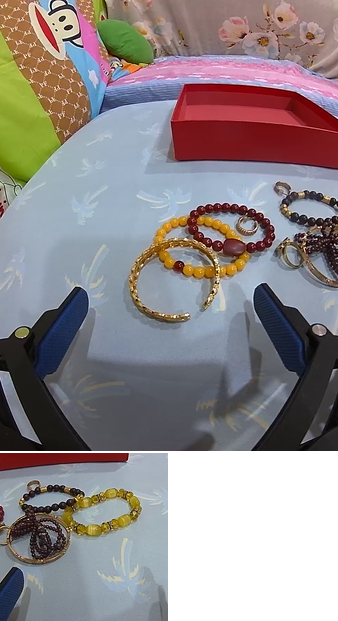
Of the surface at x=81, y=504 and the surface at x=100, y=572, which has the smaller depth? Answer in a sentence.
From the camera's viewpoint, the closer of the surface at x=81, y=504 and the surface at x=100, y=572 is the surface at x=100, y=572.
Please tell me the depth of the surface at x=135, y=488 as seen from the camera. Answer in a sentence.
From where the picture was taken, the surface at x=135, y=488 is about 0.20 m away.
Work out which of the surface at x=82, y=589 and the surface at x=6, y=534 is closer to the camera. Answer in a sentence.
Of the surface at x=82, y=589 and the surface at x=6, y=534, nearest the camera position is the surface at x=82, y=589.
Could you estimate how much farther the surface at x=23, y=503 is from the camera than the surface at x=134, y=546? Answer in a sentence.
From the viewpoint, the surface at x=23, y=503 is farther than the surface at x=134, y=546 by approximately 0.04 m.
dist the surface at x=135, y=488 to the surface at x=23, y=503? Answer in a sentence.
Measured point to point, the surface at x=135, y=488 and the surface at x=23, y=503 are 0.13 m apart.
